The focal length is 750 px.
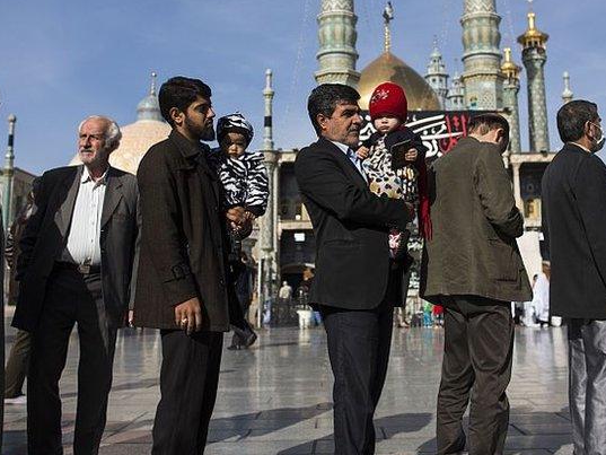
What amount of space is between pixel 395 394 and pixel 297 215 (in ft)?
83.0

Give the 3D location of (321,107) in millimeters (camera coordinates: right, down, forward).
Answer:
(69, -447, 2787)

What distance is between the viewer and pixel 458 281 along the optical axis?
2763 millimetres

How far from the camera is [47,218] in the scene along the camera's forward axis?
3.50 meters

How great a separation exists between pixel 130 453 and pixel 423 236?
1785mm

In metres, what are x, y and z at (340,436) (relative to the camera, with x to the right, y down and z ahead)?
(0.13, 0.71, 2.55)

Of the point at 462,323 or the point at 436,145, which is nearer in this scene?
the point at 462,323

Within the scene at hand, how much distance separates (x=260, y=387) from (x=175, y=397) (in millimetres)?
3649

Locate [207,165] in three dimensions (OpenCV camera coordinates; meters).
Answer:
(-0.35, -0.23, 2.76)

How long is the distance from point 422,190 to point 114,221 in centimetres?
144

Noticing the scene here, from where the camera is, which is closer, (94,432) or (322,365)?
(94,432)

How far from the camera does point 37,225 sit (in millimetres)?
3565

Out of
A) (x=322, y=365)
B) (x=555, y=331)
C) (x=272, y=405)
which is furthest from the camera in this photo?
(x=555, y=331)

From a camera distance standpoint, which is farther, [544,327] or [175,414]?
[544,327]

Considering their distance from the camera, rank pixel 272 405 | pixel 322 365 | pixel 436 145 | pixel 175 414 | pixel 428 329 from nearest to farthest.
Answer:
1. pixel 175 414
2. pixel 272 405
3. pixel 322 365
4. pixel 428 329
5. pixel 436 145

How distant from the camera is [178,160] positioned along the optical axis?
266 cm

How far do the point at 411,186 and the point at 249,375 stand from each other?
478 centimetres

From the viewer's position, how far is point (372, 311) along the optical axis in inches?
102

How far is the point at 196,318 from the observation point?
2535mm

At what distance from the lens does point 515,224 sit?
2.73 meters

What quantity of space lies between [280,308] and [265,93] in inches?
530

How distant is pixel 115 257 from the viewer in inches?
134

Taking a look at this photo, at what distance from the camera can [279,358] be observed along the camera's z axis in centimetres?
923
